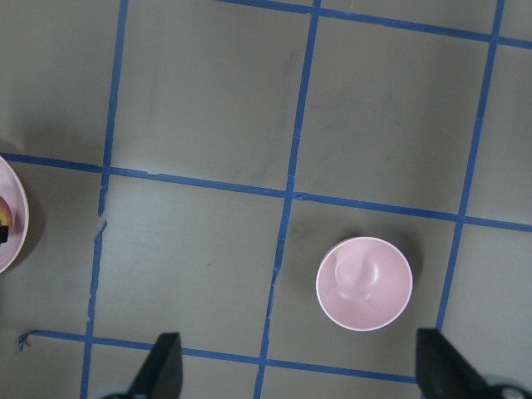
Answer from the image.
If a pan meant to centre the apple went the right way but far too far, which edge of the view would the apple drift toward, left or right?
right
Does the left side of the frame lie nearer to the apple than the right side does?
yes
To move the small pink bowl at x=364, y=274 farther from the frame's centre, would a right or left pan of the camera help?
left
